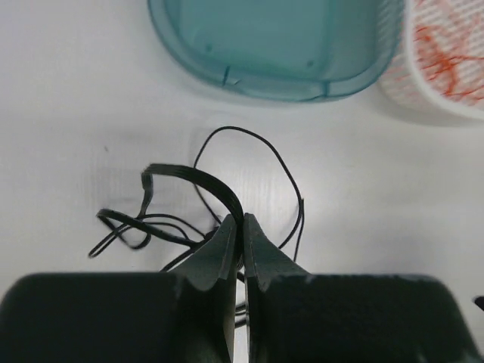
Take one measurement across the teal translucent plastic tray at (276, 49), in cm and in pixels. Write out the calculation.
Physical size ≈ 22.5 cm
Edges: (169, 50), (394, 50)
Size in the image = 394 - 169 = 225 px
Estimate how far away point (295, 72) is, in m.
0.368
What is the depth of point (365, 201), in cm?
39.0
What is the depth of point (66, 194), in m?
0.323
